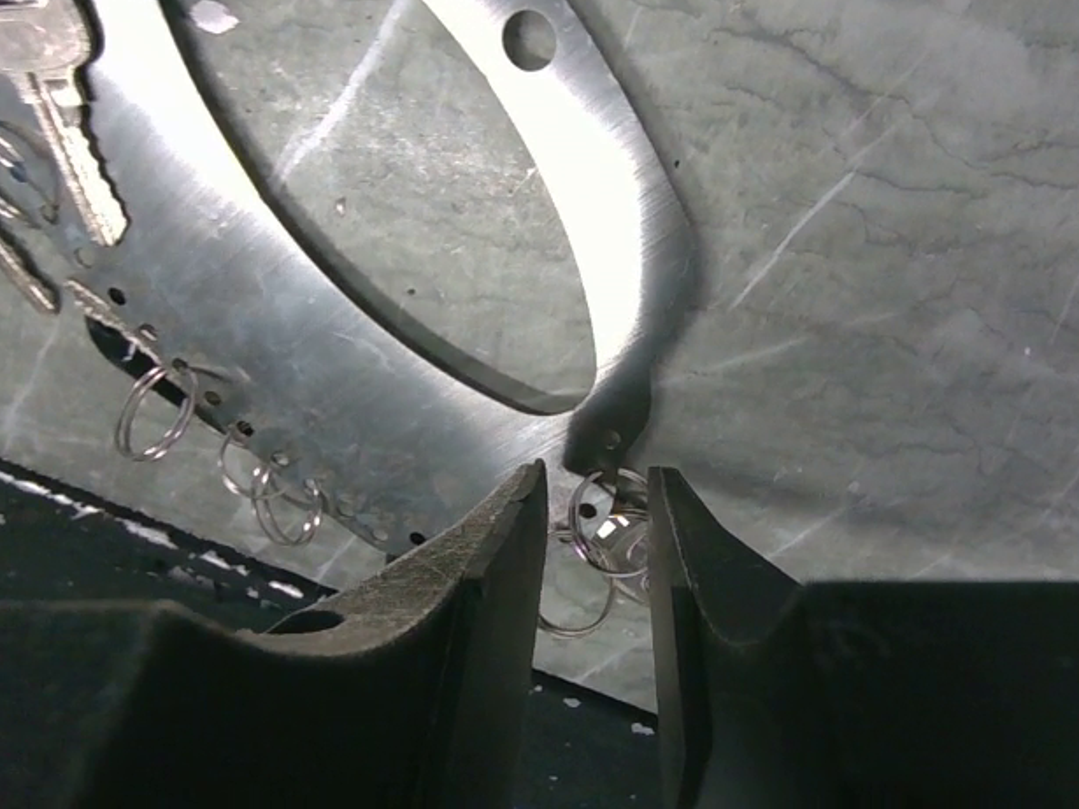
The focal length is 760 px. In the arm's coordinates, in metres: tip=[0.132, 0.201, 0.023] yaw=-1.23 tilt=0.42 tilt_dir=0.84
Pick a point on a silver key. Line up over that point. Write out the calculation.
Silver key: at (27, 37)
Where the gripper would land: (614, 443)
Offset right in the image ~ -0.111 m
Offset up in the image ~ 0.078 m
Image right, in the arm's axes = (cos(yaw), sin(yaw)) = (cos(-1.23), sin(-1.23)) = (0.334, -0.942)
Image up, in the arm's axes = (-sin(yaw), cos(yaw)) = (0.942, 0.334)
Move = offset right * image right + offset up * image up = -0.111 * (0.334, -0.942) + 0.078 * (0.942, 0.334) = (0.036, 0.131) m
New position = tip + move = (0.132, 0.201) + (0.036, 0.131) = (0.168, 0.332) m
Length of the move = sqrt(0.036**2 + 0.131**2) = 0.136 m
Lined up before moving (within 0.02 m)? 0.136 >= 0.02, so no
